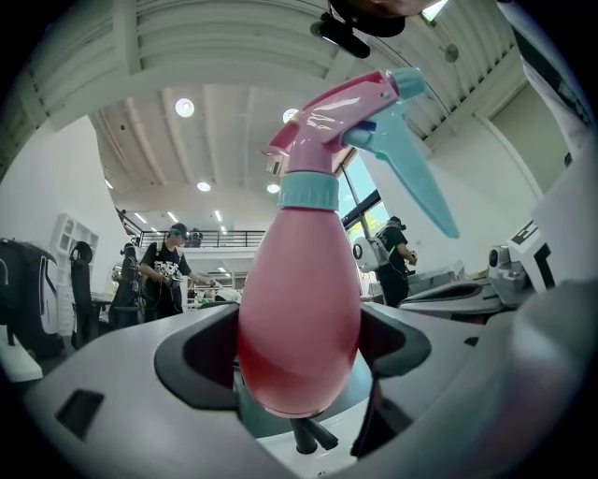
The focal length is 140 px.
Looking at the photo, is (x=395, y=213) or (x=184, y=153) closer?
(x=395, y=213)

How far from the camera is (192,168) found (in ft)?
16.39

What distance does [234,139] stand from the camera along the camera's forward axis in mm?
4283

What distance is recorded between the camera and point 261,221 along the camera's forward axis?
6410 millimetres

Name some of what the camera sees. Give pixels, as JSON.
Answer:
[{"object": "ceiling", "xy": [186, 56]}, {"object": "teal collar", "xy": [307, 190]}, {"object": "teal trigger", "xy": [411, 172]}]

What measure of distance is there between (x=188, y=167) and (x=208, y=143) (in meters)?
1.68

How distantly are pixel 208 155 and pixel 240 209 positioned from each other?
2683 mm

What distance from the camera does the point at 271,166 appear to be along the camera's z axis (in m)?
4.59

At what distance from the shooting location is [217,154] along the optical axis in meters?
4.67

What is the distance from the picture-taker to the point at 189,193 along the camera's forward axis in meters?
5.45

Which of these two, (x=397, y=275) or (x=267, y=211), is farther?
(x=267, y=211)

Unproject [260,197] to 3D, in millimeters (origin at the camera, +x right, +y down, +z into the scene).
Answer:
(-1779, -1967, 6653)

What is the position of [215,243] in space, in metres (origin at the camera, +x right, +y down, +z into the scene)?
(-3.583, 0.258, 5.728)

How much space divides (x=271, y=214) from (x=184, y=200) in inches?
163.51

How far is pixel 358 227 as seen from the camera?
376.9 cm

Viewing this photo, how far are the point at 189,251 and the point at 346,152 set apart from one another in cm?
671.4

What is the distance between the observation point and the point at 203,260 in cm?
511.8
